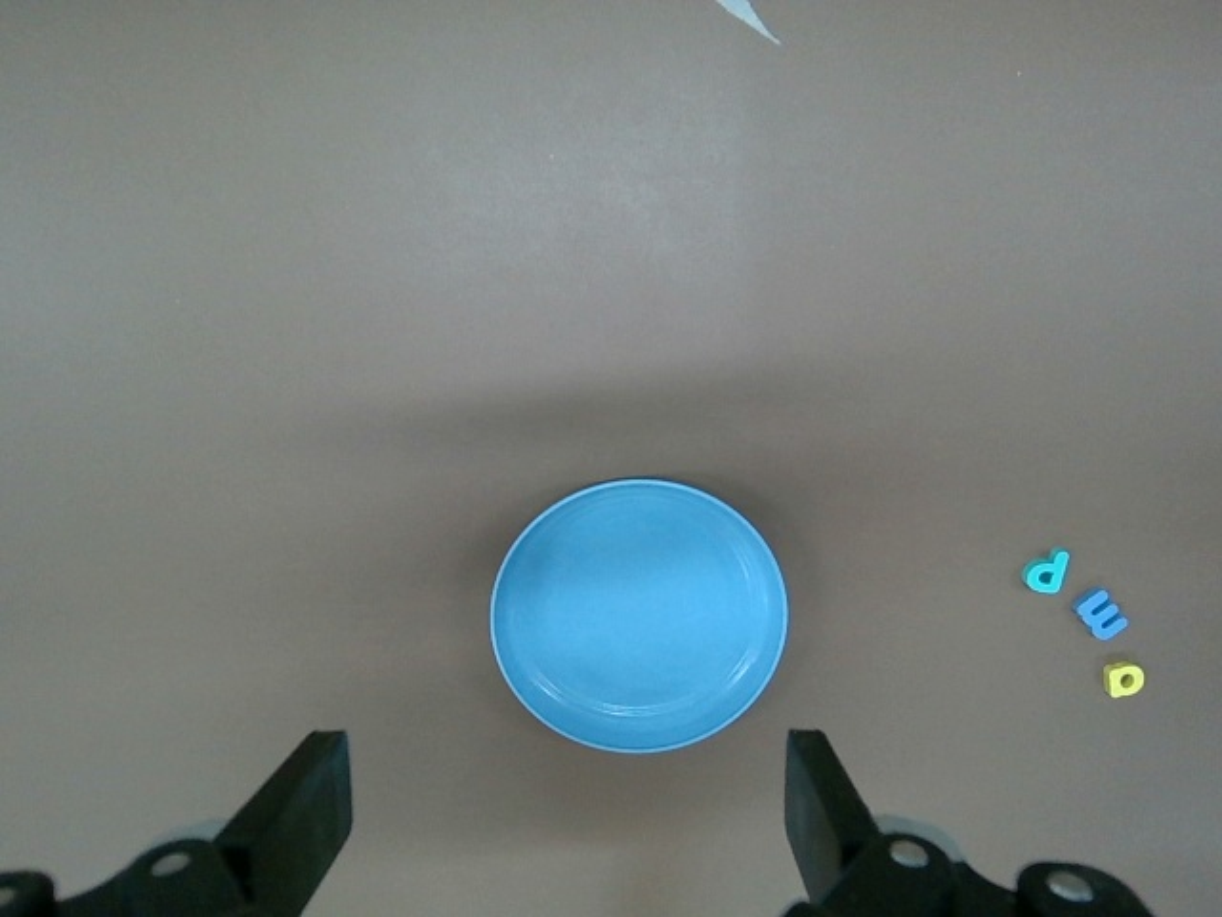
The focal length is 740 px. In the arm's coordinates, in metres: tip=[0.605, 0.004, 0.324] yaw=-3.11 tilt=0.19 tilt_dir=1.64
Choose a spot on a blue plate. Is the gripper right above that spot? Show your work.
Blue plate: at (642, 614)
Spot straight below the gripper: (596, 425)
Error right in the picture ≈ 0.028 m
Error up in the picture ≈ -0.132 m
Picture right, in the arm's axes = (cos(yaw), sin(yaw)) = (cos(-3.11), sin(-3.11)) = (-1.000, -0.032)
Picture up, in the arm's axes = (-sin(yaw), cos(yaw)) = (0.032, -1.000)
Move = error right × picture right + error up × picture up = 0.028 × (-1.000, -0.032) + (-0.132) × (0.032, -1.000) = (-0.032, 0.131) m
New position = tip + move = (0.605, 0.004) + (-0.032, 0.131) = (0.573, 0.135) m
Distance to move = √((-0.032)² + 0.131²) = 0.135 m
Lined up (within 0.02 m)? 0.135 ≥ 0.02, so no
